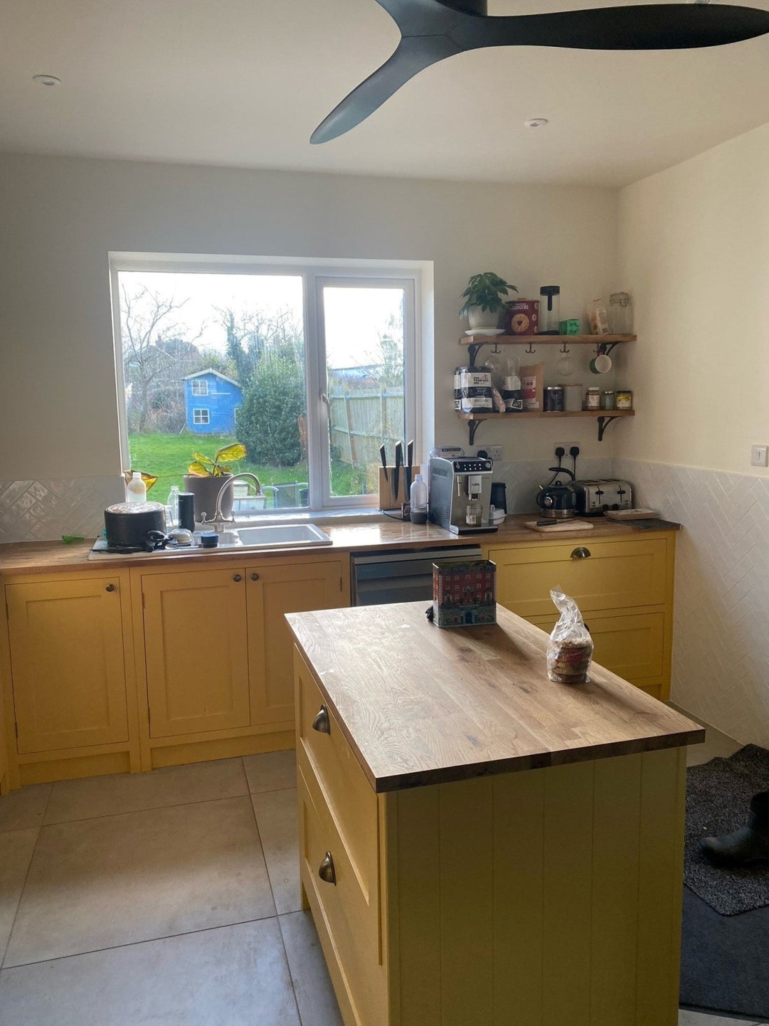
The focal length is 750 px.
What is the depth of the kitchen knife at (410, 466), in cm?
374.4
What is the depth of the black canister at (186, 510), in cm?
331.8
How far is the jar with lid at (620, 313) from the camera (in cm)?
387.7
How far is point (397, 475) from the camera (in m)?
3.743
